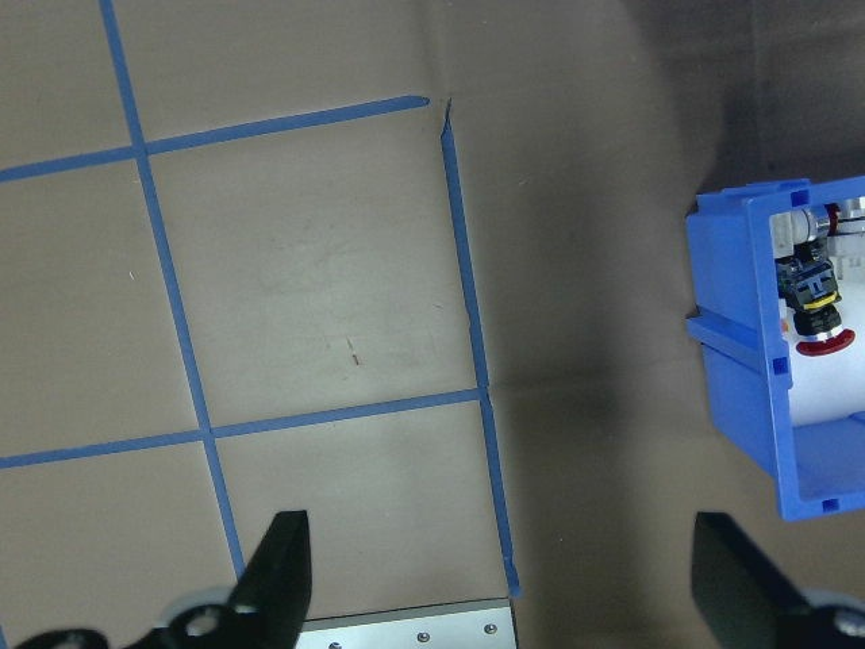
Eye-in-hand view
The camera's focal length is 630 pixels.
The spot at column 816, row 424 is 0.015 m above the table.
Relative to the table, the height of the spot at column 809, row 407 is 0.017 m.
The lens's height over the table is 0.498 m.
